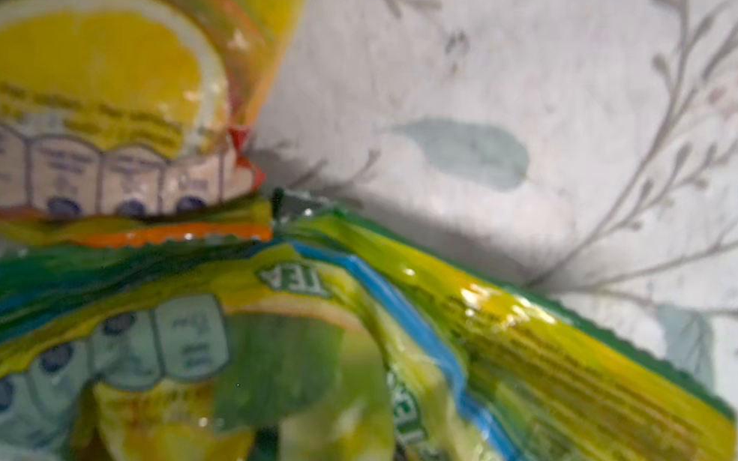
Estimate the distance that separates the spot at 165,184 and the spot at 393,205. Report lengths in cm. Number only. 4.3
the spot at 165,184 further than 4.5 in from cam nope
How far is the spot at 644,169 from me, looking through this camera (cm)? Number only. 10.4
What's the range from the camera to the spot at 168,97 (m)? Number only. 0.059
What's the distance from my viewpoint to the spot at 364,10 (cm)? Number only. 8.2
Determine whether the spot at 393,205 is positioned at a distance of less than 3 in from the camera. nope
